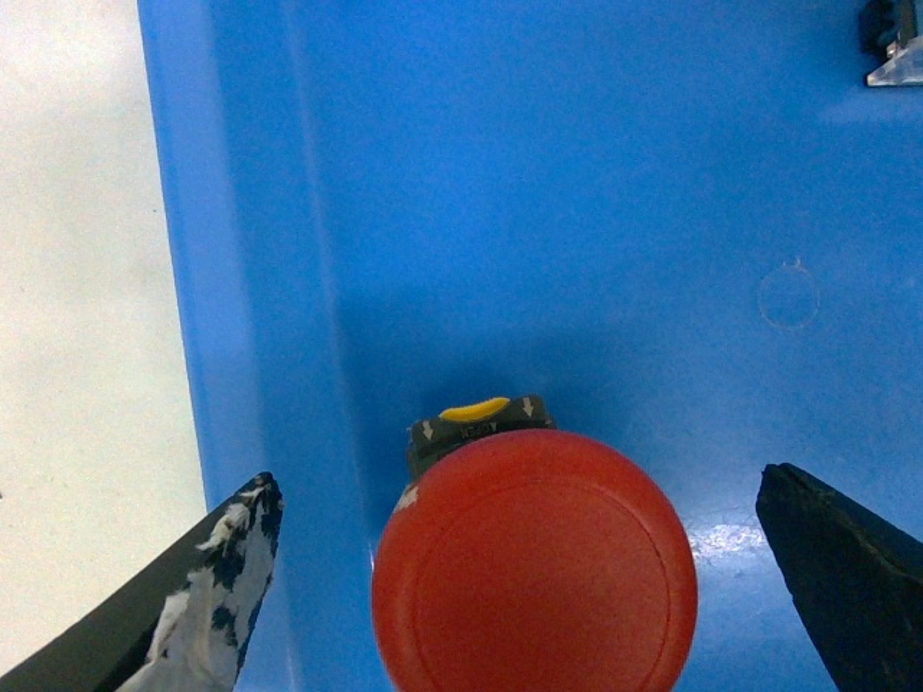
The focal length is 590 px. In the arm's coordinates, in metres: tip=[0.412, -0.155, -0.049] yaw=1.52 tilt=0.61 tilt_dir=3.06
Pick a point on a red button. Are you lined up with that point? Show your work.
Red button: pixel (534, 564)
Going straight down, the gripper lands at: (527, 495)
Gap right in the image ≈ -0.003 m
Gap up in the image ≈ -0.005 m
Image right, in the arm's axes = (cos(yaw), sin(yaw)) = (cos(1.52), sin(1.52)) = (0.051, 0.999)
Image up, in the arm's axes = (-sin(yaw), cos(yaw)) = (-0.999, 0.051)
Move = gap right × image right + gap up × image up = -0.003 × (0.051, 0.999) + (-0.005) × (-0.999, 0.051) = (0.005, -0.003) m
New position = tip + move = (0.412, -0.155) + (0.005, -0.003) = (0.417, -0.158) m
Length of the move = √(0.005² + (-0.003)²) = 0.006 m
Lined up (within 0.02 m)? 0.006 < 0.02, so yes
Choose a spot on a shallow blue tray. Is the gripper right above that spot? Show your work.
Shallow blue tray: pixel (577, 216)
Going straight down, the gripper lands at: (527, 495)
Gap right in the image ≈ 0.018 m
Gap up in the image ≈ 0.061 m
Image right, in the arm's axes = (cos(yaw), sin(yaw)) = (cos(1.52), sin(1.52)) = (0.051, 0.999)
Image up, in the arm's axes = (-sin(yaw), cos(yaw)) = (-0.999, 0.051)
Move = gap right × image right + gap up × image up = 0.018 × (0.051, 0.999) + 0.061 × (-0.999, 0.051) = (-0.060, 0.021) m
New position = tip + move = (0.412, -0.155) + (-0.060, 0.021) = (0.352, -0.134) m
Length of the move = √((-0.060)² + 0.021²) = 0.064 m
Lined up (within 0.02 m)? 0.064 ≥ 0.02, so no
